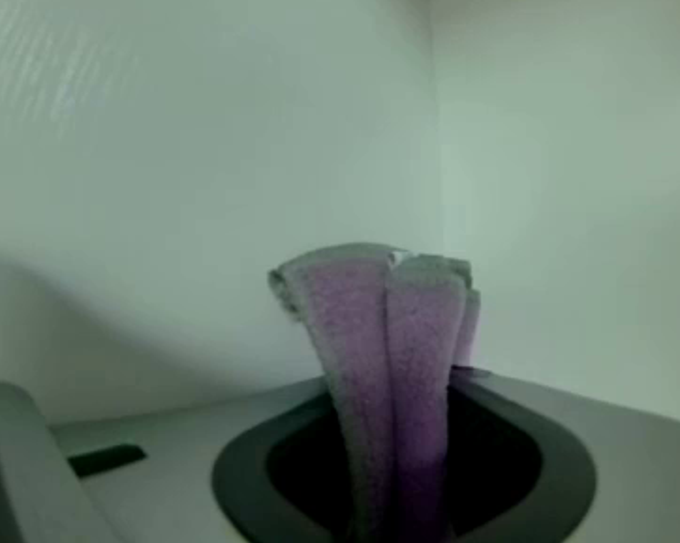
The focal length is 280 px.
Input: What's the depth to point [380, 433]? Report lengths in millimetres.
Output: 85 millimeters
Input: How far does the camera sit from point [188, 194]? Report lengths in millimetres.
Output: 81 millimeters
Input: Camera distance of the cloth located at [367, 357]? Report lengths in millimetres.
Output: 81 millimeters
